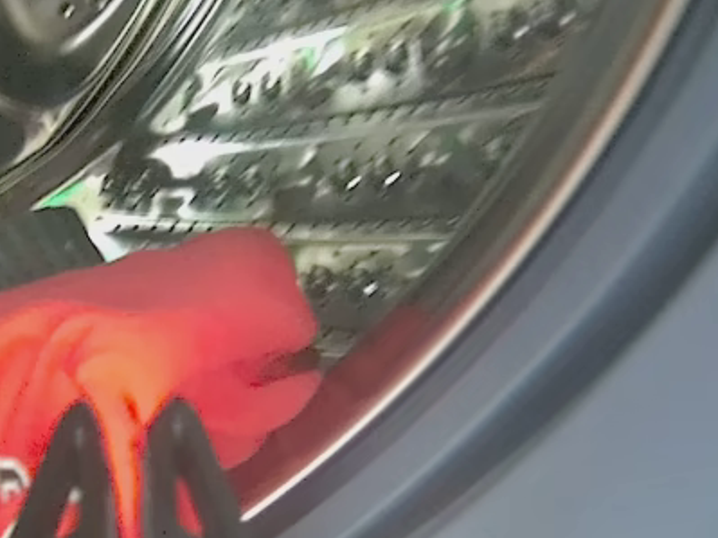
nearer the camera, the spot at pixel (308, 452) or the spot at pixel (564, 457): the spot at pixel (564, 457)
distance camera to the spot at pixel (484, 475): 8 inches
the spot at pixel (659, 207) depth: 8 inches
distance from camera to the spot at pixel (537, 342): 8 inches
